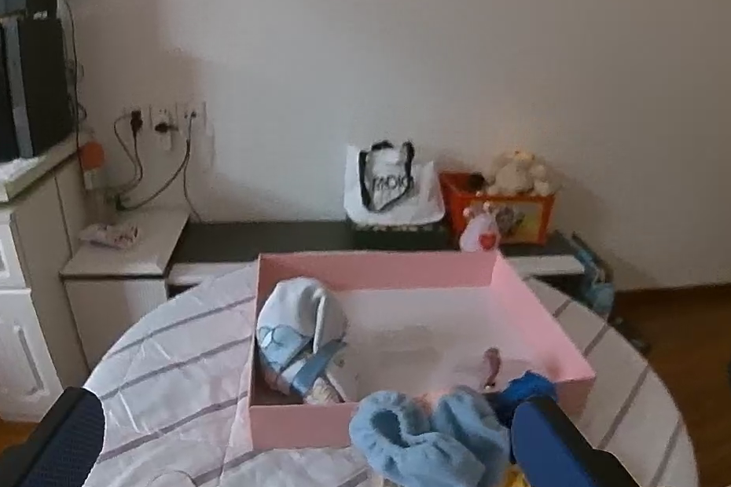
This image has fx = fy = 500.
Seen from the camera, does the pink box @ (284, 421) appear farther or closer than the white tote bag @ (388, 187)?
closer
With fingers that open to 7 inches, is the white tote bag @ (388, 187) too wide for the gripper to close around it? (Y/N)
Y
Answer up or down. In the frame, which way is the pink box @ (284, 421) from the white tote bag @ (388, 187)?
down
